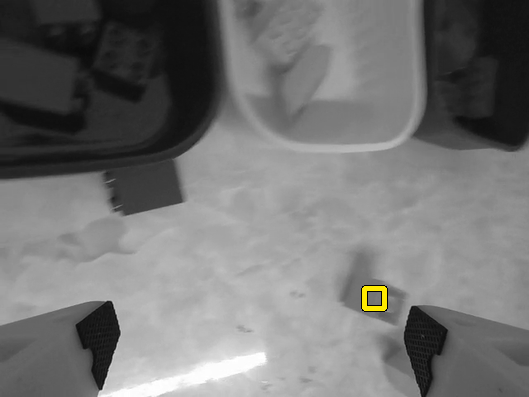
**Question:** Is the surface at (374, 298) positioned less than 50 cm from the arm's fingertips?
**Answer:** Yep.

